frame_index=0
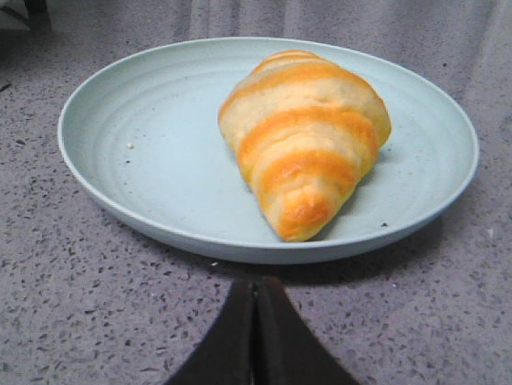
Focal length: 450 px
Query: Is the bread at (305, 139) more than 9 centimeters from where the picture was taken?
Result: yes
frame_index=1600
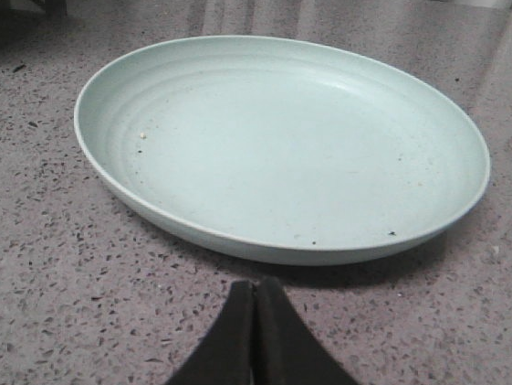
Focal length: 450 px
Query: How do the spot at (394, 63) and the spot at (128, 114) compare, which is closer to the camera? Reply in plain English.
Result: Comparing the spot at (394, 63) with the spot at (128, 114), the nearer to the camera is the spot at (128, 114).
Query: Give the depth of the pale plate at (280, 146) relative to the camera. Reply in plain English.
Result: From the viewpoint of this photo, the pale plate at (280, 146) is 24 centimeters away.
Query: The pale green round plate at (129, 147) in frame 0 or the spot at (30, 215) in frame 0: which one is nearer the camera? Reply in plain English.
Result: The pale green round plate at (129, 147) in frame 0 and the spot at (30, 215) in frame 0 differ in depth, and the closer of them is the spot at (30, 215) in frame 0.
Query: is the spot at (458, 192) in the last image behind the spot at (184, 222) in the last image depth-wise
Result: yes
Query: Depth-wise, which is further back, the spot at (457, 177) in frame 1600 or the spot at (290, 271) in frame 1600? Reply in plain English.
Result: From the camera's viewpoint, the farther of the spot at (457, 177) in frame 1600 and the spot at (290, 271) in frame 1600 is the spot at (457, 177) in frame 1600.
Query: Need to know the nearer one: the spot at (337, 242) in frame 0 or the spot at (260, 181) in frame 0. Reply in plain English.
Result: Comparing the spot at (337, 242) in frame 0 and the spot at (260, 181) in frame 0, the smaller distance from the camera belongs to the spot at (337, 242) in frame 0.
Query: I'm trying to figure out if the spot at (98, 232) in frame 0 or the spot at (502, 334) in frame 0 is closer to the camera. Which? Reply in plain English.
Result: Between the spot at (502, 334) in frame 0 and the spot at (98, 232) in frame 0, the nearer to the camera turns out to be the spot at (502, 334) in frame 0.
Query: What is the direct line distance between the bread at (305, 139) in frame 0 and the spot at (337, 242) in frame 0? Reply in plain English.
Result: The distance separating the bread at (305, 139) in frame 0 and the spot at (337, 242) in frame 0 is roughly 5 centimeters.
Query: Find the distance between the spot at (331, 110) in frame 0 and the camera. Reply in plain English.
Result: The spot at (331, 110) in frame 0 lies at roughly 20 centimeters from the camera.
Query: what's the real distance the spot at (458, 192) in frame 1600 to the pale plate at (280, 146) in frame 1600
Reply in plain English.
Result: Taking depth into account, the spot at (458, 192) in frame 1600 and the pale plate at (280, 146) in frame 1600 are 9 centimeters apart.
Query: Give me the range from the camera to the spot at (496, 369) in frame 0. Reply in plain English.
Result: The distance between the lens and the spot at (496, 369) in frame 0 is 15 centimeters.
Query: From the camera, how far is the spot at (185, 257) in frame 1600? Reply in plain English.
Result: The distance from the camera to the spot at (185, 257) in frame 1600 is 18 centimeters.
